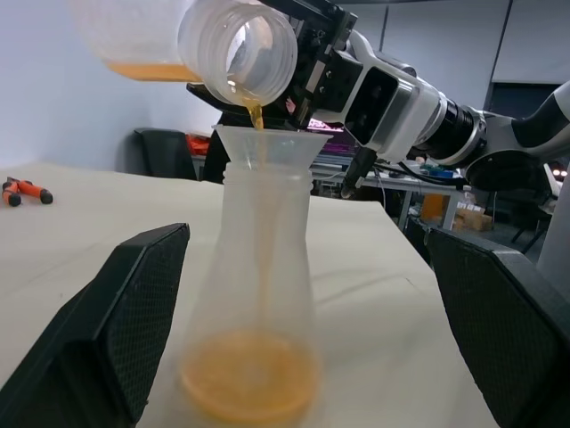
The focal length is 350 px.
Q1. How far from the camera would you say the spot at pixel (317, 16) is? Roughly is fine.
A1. The depth is 7 inches.

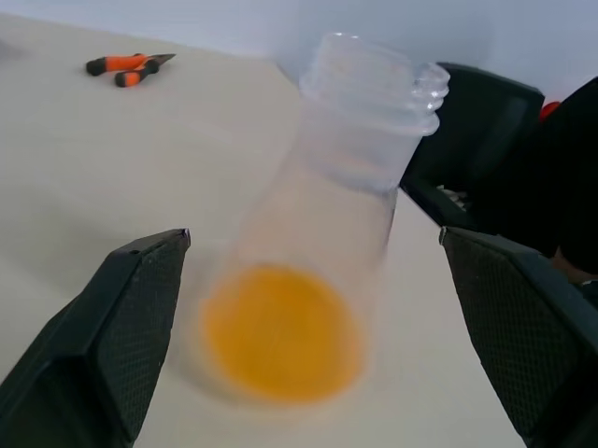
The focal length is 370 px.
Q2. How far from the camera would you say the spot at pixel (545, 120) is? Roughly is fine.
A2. The depth is 35 inches.

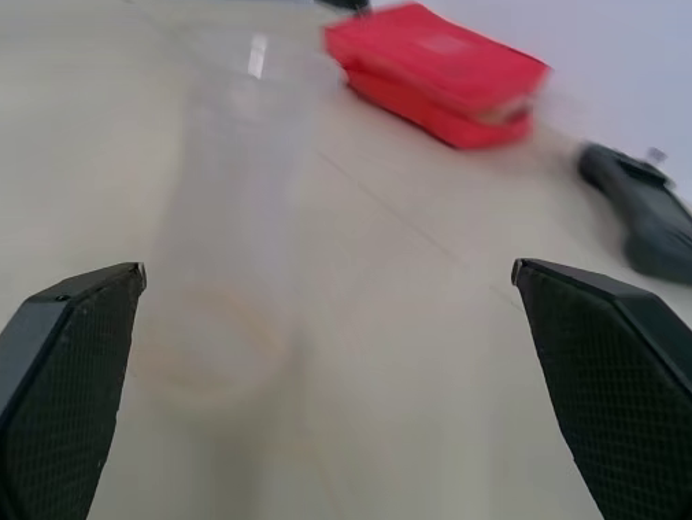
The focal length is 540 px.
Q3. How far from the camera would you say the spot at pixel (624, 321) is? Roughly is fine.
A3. The depth is 3 inches.

